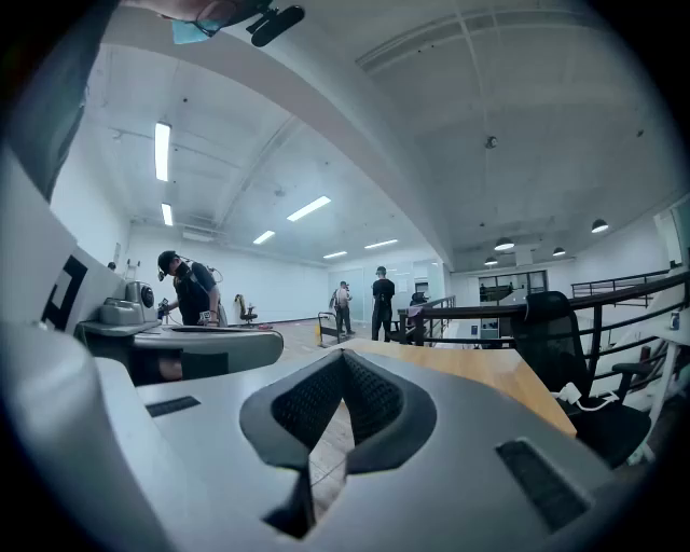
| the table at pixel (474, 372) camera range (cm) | 57.3 |
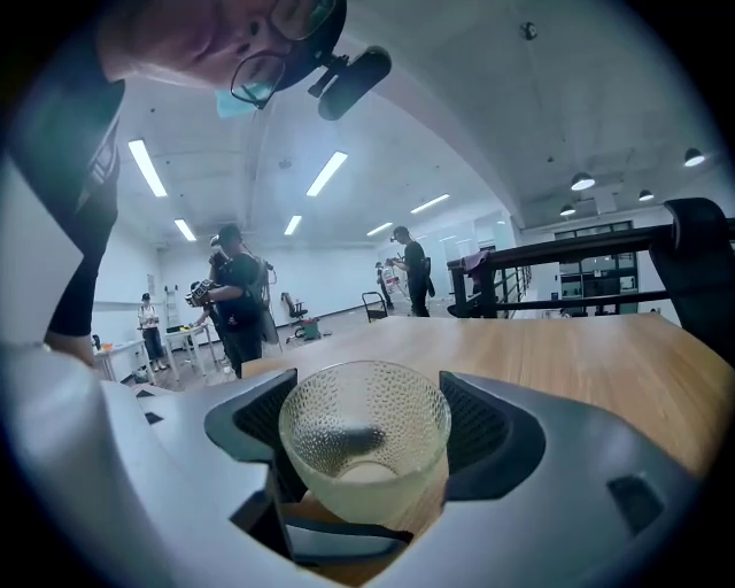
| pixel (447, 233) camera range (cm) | 528.3 |
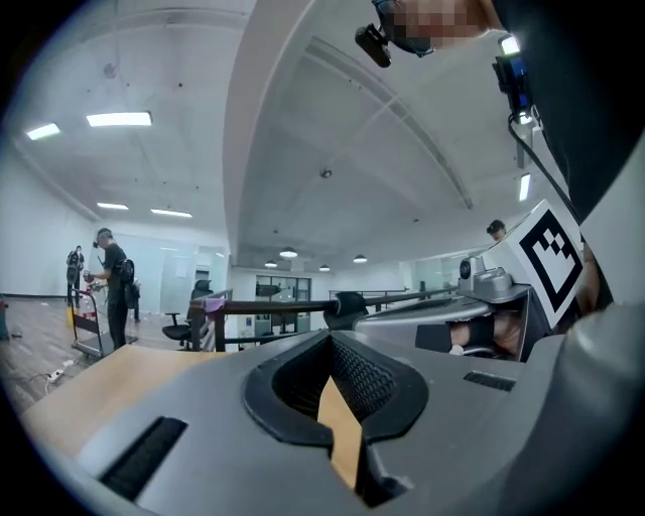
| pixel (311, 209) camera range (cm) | 398.5 |
